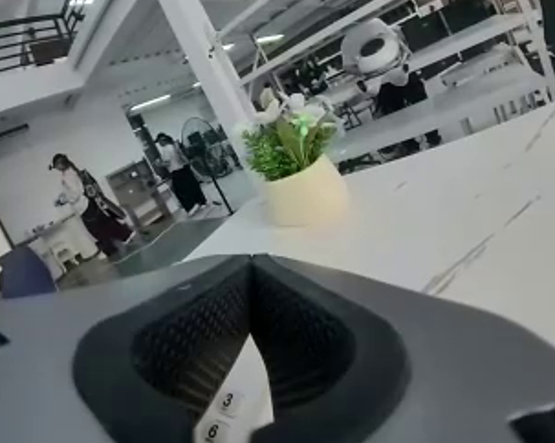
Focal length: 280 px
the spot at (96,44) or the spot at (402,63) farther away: the spot at (96,44)
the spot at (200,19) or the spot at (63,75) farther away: the spot at (63,75)
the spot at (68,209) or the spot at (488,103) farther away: the spot at (68,209)
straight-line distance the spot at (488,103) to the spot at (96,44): 13 ft
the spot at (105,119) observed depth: 14 ft
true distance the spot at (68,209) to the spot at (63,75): 7 ft
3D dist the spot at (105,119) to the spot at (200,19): 12 ft
